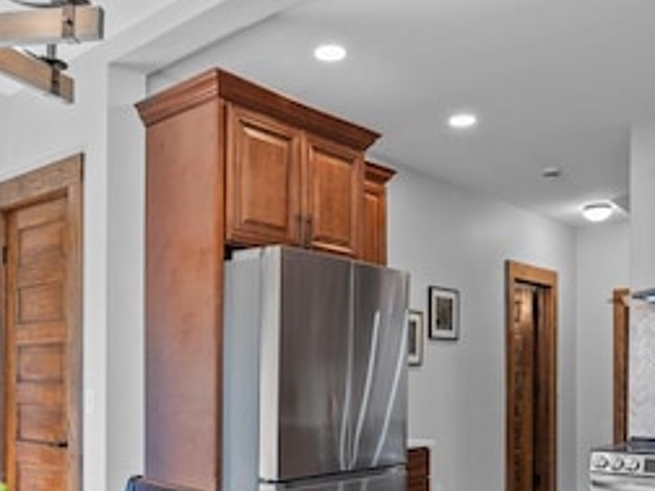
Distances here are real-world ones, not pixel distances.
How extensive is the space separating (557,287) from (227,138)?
15.2ft

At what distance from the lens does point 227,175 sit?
3.27m

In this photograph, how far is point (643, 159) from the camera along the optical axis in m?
4.64

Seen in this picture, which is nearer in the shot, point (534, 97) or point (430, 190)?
point (534, 97)

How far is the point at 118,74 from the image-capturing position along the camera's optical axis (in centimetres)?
367

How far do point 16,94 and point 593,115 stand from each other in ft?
10.1

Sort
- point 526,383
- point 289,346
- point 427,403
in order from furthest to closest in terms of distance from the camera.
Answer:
point 526,383 > point 427,403 > point 289,346

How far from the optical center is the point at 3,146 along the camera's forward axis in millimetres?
4286

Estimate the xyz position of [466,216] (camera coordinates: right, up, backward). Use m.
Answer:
(1.03, 0.18, -6.17)

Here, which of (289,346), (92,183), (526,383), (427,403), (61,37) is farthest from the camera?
(526,383)

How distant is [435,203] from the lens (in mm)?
5867

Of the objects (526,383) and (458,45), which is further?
(526,383)

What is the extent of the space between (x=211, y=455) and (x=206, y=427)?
0.12m

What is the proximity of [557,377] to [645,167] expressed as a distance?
283 cm

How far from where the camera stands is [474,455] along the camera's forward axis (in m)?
5.86

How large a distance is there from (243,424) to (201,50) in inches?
65.7

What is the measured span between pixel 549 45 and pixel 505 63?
0.24m

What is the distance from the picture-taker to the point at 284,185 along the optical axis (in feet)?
11.5

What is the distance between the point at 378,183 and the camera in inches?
187

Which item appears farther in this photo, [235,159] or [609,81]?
[609,81]

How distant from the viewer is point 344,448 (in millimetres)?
3254

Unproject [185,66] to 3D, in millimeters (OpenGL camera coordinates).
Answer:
(-659, 801, -3797)

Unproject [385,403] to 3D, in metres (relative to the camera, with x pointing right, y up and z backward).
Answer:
(0.26, -0.72, -3.51)
